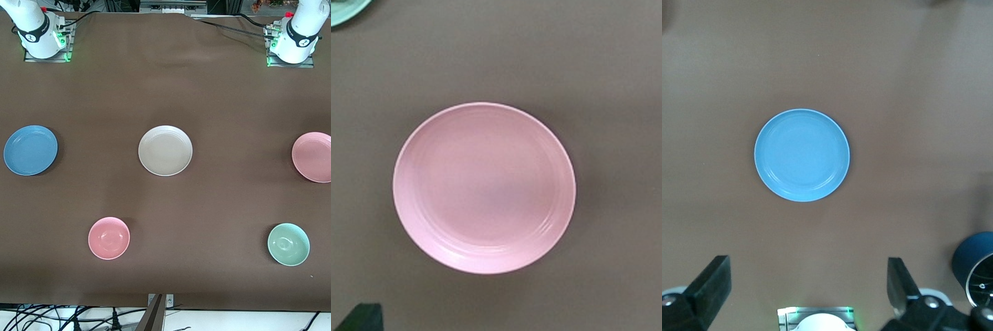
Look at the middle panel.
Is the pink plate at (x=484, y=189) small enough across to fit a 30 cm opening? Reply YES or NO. YES
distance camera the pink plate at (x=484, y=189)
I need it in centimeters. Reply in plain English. Around 54.7 cm.
